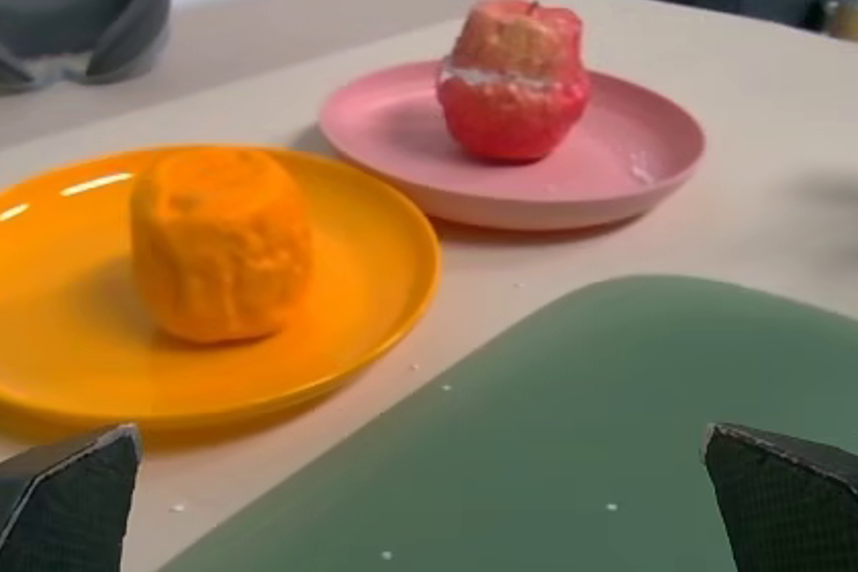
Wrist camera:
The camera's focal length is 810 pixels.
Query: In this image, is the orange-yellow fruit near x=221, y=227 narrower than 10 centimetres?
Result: yes
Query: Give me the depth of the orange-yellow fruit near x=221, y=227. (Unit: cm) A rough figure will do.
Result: about 25 centimetres
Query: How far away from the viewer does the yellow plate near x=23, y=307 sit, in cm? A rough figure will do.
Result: about 30 centimetres
